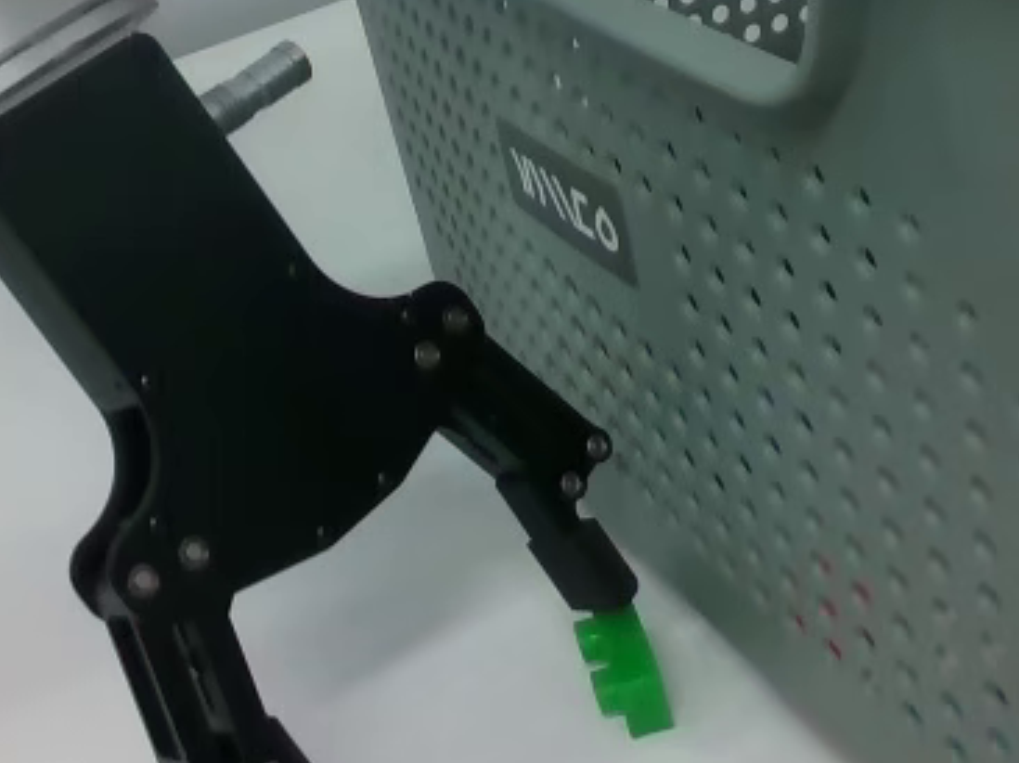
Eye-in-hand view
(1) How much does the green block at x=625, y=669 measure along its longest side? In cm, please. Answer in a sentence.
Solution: The object referred to as the green block at x=625, y=669 is roughly 2.5 cm long.
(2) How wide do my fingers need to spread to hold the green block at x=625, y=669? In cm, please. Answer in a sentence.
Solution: To grasp the green block at x=625, y=669, the gripper must open about 1.4 cm.
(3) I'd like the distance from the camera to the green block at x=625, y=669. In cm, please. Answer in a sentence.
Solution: Looking through the camera, the green block at x=625, y=669 is about 34.5 cm away.
